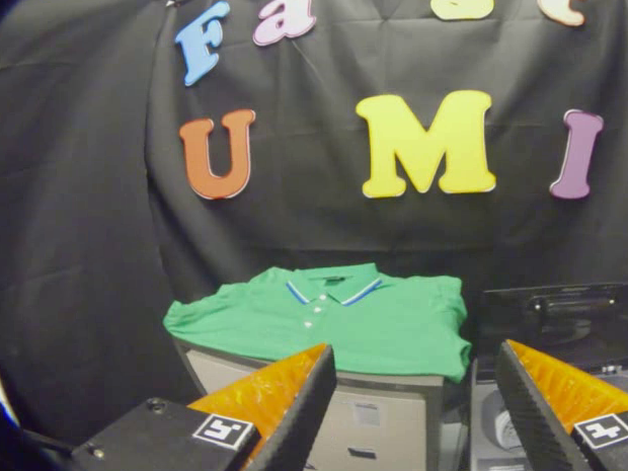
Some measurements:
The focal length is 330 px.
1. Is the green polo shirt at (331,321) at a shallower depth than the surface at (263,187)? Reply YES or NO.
YES
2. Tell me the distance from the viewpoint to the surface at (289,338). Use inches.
15.7
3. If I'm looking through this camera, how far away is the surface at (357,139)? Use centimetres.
91.0
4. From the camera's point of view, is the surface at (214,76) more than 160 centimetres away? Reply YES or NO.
NO
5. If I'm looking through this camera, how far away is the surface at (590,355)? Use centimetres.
46.1
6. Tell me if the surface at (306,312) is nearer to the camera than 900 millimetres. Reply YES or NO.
YES
